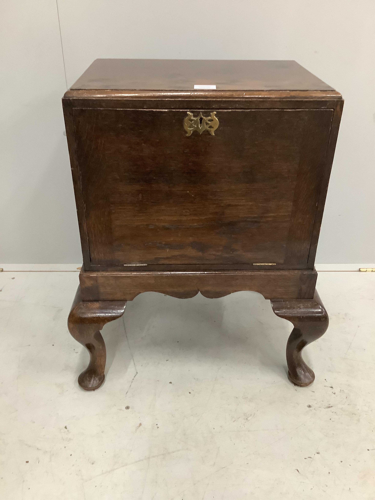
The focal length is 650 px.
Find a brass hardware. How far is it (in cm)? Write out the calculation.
Pixel: (200, 123)
Edges: (183, 124), (218, 122)
Span in pixels = √((218 - 183)² + (124 - 122)²) = 35 px
True span ≈ 6.6 cm
Distance = focal length × true span / span in pixels = 650 × 6.6 / 35 = 122.6 cm
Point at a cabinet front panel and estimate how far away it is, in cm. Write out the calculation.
Pixel: (201, 186)
Edges: (83, 188), (319, 182)
Span in pixels = √((319 - 83)² + (188 - 182)²) = 236 px
True span ≈ 46.8 cm
Distance = focal length × true span / span in pixels = 650 × 46.8 / 236 = 128.9 cm
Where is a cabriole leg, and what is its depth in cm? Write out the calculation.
Pixel: (91, 335)
Edges: (78, 286), (91, 390)
Span in pixels = √((91 - 78)² + (390 - 286)²) = 105 px
True span ≈ 23.0 cm
Distance = focal length × true span / span in pixels = 650 × 23.0 / 105 = 142.4 cm
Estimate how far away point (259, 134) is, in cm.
125.1
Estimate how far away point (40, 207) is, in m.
1.92
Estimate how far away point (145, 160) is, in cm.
127.1
